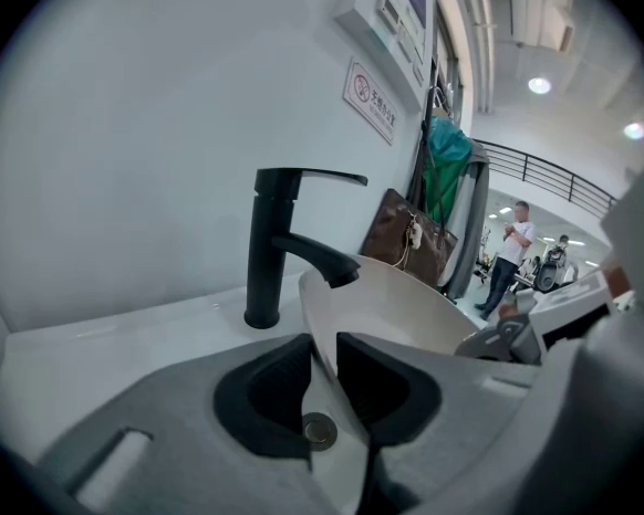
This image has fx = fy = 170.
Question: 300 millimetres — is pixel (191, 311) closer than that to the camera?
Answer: Yep

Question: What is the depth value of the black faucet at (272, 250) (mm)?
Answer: About 151 millimetres.

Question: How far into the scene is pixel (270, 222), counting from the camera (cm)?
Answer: Depth: 14.2 centimetres.

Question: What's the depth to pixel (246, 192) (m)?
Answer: Roughly 0.218 metres from the viewpoint.

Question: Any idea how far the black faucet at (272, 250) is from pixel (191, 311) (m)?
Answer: About 0.138 metres apart.

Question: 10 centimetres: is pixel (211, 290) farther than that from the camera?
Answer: Yep

